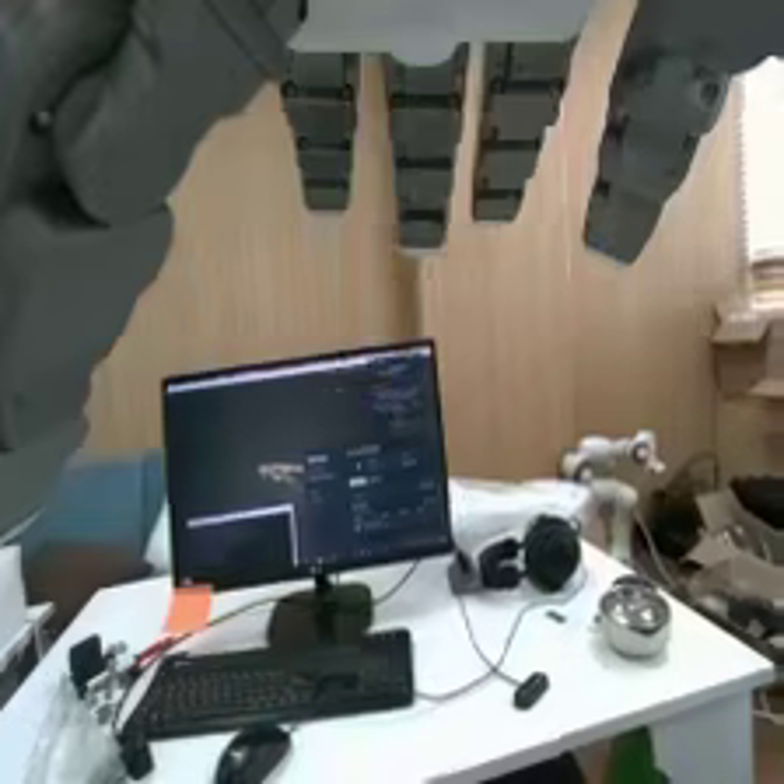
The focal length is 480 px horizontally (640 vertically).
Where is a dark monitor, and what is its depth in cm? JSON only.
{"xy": [320, 467], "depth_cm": 94.2}
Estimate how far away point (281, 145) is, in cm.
251.8
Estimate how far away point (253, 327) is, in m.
2.539
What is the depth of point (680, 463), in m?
2.981
